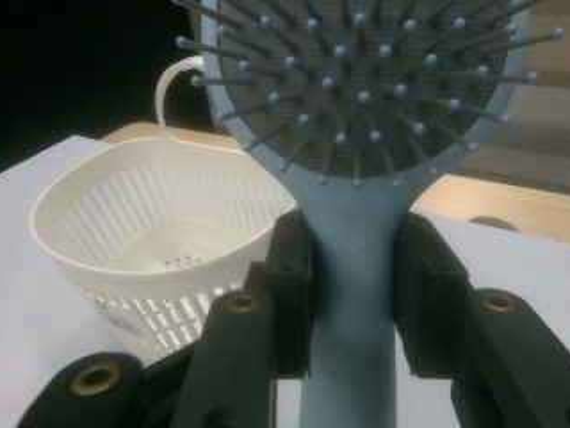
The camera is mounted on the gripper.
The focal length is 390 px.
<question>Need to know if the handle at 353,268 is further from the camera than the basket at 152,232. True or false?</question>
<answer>false</answer>
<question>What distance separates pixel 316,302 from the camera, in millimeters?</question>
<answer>That's 92 millimeters.</answer>
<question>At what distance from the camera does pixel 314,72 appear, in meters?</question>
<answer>Somewhere near 0.077 meters.</answer>
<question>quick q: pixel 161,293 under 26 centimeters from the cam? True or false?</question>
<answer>true</answer>
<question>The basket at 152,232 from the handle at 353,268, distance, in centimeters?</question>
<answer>Around 26.1 centimeters, point to point.</answer>
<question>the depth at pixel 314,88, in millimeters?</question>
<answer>Somewhere near 78 millimeters.</answer>
